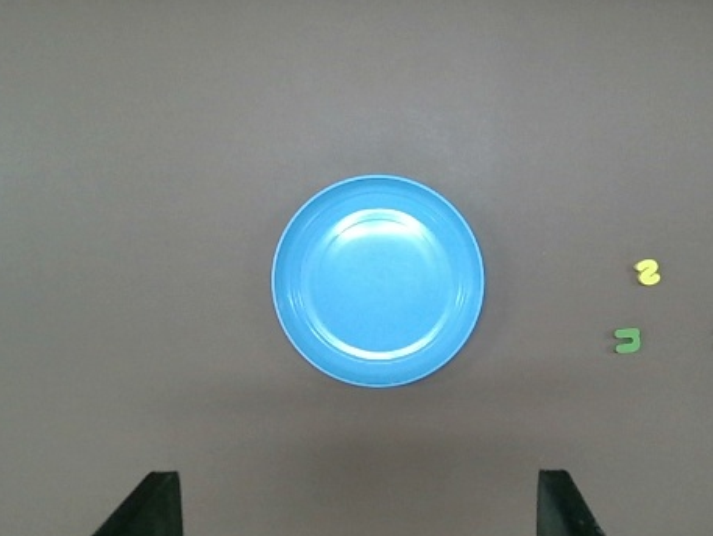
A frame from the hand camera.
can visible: false
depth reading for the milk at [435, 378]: not in this picture
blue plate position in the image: [378, 283]
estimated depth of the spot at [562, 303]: 574 mm
